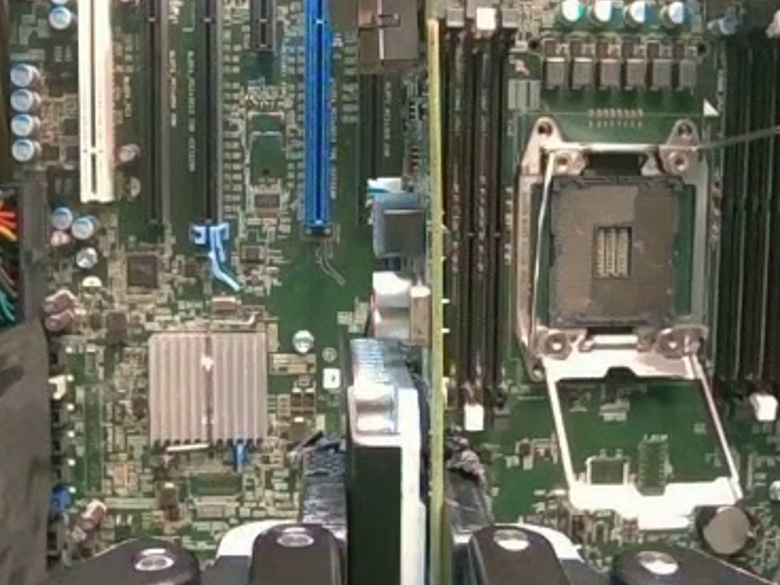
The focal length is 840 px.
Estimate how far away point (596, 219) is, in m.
0.325
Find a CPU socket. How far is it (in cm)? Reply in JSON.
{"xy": [615, 261], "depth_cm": 32.7}
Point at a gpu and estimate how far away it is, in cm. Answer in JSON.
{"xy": [388, 484], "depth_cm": 12.3}
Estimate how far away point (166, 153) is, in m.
0.315
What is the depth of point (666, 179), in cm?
32.4
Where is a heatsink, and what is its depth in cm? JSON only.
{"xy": [208, 386], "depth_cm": 31.9}
